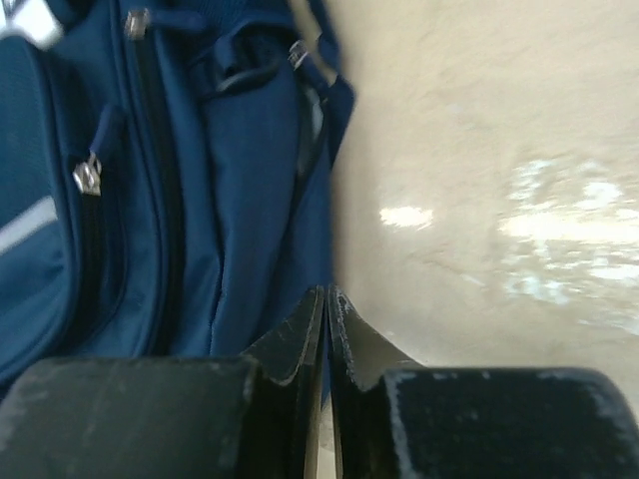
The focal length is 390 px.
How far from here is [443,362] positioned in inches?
8.50

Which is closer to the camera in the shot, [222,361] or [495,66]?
[222,361]

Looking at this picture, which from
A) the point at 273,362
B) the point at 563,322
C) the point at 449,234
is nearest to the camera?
the point at 273,362

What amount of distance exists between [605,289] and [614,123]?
7.9 centimetres

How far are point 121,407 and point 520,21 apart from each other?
0.25 m

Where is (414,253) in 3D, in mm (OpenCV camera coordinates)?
(51, 5, 230)

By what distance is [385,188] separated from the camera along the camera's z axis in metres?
0.24

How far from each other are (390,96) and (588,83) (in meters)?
0.10

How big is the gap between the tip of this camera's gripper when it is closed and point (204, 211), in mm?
82

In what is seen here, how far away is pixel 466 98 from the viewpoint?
0.22m

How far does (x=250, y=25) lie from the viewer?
213 millimetres

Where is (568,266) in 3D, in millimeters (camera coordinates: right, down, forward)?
(117, 10, 189)

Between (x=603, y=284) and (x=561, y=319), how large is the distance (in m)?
0.03

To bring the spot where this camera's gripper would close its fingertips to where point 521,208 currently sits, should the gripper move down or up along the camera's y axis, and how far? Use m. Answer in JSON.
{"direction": "up", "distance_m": 0.037}

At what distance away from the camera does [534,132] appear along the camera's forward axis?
0.662 ft

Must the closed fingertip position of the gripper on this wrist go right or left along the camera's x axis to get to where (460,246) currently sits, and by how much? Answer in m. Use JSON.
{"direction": "right", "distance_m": 0.075}

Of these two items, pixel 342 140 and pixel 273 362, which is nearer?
pixel 273 362

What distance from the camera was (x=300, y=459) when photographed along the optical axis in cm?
6.4

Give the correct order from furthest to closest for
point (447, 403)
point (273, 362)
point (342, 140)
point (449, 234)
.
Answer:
point (342, 140) > point (449, 234) > point (273, 362) > point (447, 403)

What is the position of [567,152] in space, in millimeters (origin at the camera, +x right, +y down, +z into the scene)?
(119, -47, 193)

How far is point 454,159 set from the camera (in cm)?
22.2

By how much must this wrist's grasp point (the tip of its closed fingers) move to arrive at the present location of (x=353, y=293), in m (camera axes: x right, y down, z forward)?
(0.018, 0.012, 0.098)

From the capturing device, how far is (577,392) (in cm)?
3.2

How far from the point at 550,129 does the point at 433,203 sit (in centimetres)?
6.9

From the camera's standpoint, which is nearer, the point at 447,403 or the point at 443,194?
the point at 447,403

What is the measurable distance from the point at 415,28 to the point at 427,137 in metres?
0.07

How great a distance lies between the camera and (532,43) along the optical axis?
0.675 ft
